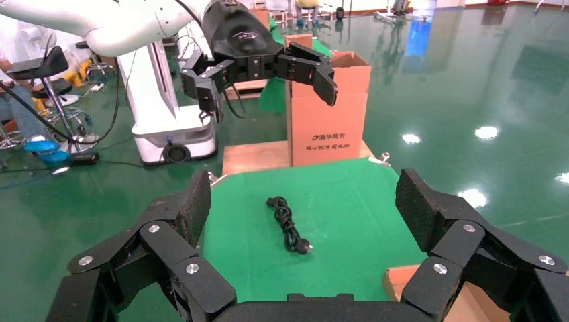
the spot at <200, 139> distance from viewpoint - 90.6 inches
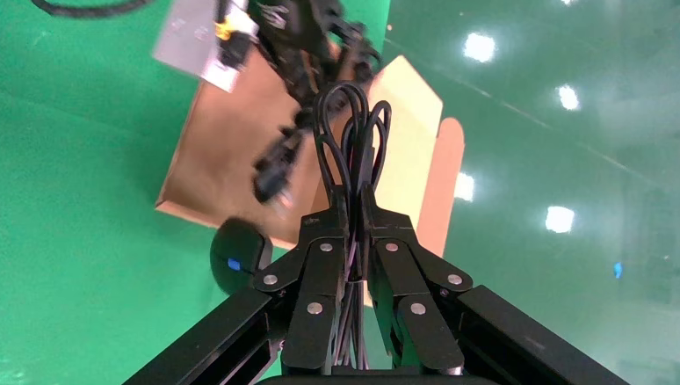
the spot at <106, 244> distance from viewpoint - 13.7 inches
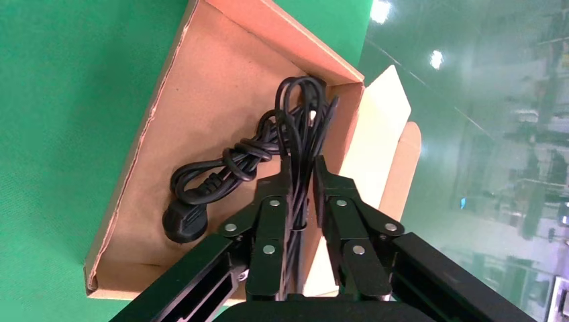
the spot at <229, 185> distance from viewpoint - 9.6 inches
